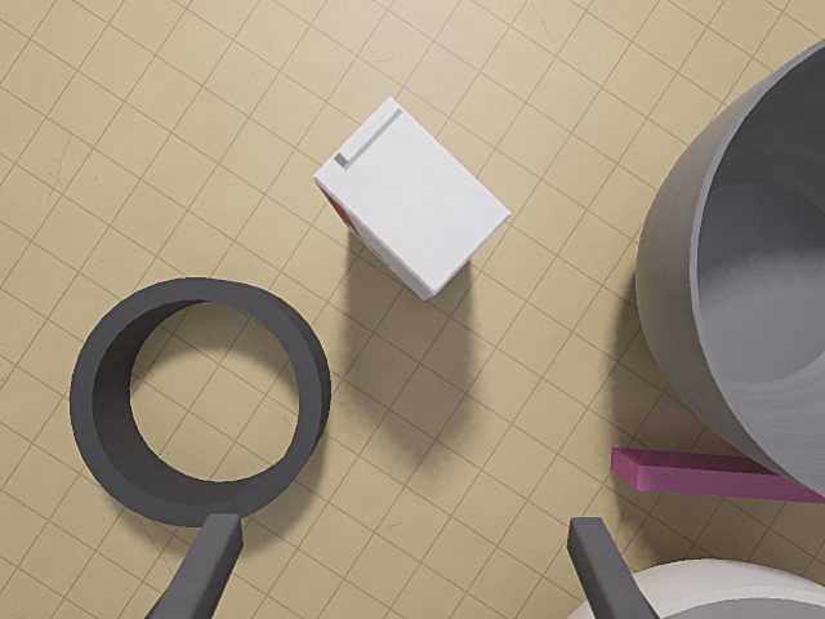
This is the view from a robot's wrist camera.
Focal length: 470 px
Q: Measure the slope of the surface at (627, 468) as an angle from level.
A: 90°
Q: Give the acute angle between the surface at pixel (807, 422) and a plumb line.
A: 33°
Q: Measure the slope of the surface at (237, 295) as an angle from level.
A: 0°
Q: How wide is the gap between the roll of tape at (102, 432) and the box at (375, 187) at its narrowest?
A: 4.0 centimetres
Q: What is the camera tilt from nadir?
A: 1°
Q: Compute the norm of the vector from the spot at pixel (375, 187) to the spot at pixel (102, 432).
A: 14.3 centimetres
